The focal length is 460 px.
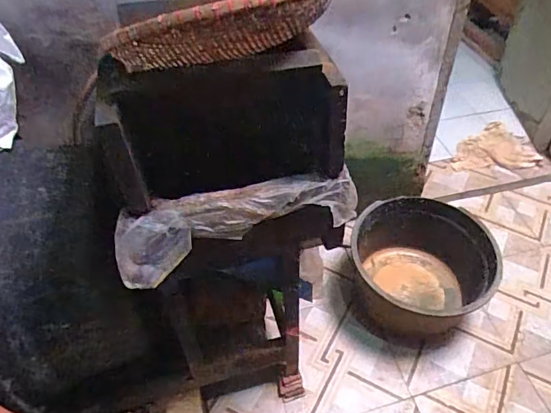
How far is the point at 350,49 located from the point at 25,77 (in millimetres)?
850

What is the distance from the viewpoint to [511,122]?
2274mm

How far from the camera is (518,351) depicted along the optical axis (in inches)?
60.40

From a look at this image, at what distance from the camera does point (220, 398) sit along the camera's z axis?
1418mm

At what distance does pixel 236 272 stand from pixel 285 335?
0.927 ft

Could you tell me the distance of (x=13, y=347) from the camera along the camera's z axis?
90.2 cm

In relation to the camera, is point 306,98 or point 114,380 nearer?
point 306,98

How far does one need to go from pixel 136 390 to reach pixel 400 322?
873 millimetres

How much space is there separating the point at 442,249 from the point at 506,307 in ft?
1.026

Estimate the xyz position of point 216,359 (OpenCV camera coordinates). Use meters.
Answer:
(-0.160, 0.419, 1.262)

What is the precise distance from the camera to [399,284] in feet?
5.562

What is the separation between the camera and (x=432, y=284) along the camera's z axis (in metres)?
1.705

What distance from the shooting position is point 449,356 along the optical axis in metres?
1.518

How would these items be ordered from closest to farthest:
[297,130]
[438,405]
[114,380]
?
[297,130], [114,380], [438,405]

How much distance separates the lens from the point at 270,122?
80.9cm

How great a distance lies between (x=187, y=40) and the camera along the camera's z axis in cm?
58.2

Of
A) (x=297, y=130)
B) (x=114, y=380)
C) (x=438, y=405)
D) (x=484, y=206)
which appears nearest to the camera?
(x=297, y=130)

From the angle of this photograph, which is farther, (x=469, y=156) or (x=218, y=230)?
(x=469, y=156)

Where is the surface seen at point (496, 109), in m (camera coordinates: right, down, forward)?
(1.176, -0.518, 2.352)

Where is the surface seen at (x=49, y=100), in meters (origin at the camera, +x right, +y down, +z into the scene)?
(-0.586, -0.277, 1.249)

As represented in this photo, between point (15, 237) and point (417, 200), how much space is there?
1.260 m

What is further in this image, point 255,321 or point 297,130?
point 255,321

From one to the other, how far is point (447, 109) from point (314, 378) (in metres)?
1.652
